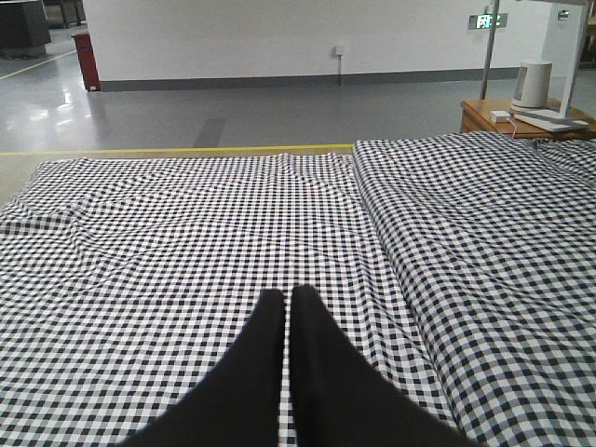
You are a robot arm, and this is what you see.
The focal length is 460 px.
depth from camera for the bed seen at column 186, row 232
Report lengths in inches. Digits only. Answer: 42.0
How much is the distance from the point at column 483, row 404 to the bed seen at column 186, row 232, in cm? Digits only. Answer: 72.0
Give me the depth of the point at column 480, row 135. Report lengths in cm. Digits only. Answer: 135.2
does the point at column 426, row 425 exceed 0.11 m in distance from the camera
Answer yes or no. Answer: no
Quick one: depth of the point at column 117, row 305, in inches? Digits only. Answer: 32.9
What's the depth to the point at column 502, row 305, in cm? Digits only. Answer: 68.1
